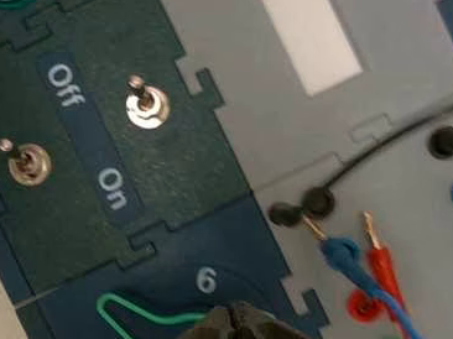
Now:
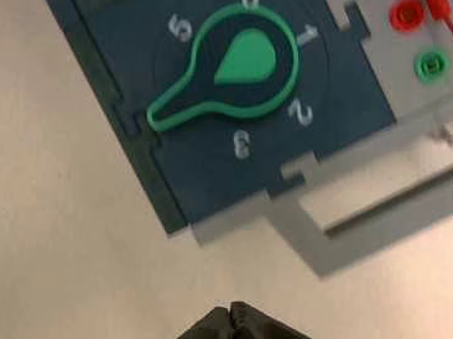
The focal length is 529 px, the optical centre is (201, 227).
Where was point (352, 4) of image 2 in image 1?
[310, 292]
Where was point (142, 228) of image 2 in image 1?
out of view
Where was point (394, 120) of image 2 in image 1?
out of view
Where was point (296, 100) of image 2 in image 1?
out of view
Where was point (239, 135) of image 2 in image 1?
out of view
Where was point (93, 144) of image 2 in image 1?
out of view
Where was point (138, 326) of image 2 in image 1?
out of view
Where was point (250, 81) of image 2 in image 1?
out of view
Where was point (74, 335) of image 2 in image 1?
out of view
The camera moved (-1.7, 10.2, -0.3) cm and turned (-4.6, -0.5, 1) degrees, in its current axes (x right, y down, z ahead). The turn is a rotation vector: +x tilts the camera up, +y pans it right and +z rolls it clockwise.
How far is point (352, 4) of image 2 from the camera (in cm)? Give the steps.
In image 1: (310, 292)
Lens distortion: small
Corrected for the turn = (310, 292) rotated by (4.6, 0.5, -1) degrees = (315, 247)
Disparity in y = 247 - 4 = 243 px
Pixels from centre = 247 - 227 = 20 px
Depth = (focal length * move down - pixels from centre * move ahead) / disparity = (529 * 10.2 - 20 * (-0.3)) / 243 = (5395.8 - (-6)) / 243 = 5401.8 / 243 = 22.2 cm
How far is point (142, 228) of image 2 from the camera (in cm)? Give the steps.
In image 1: out of view, so can't triangulate
Depth ≈ 32.2 cm
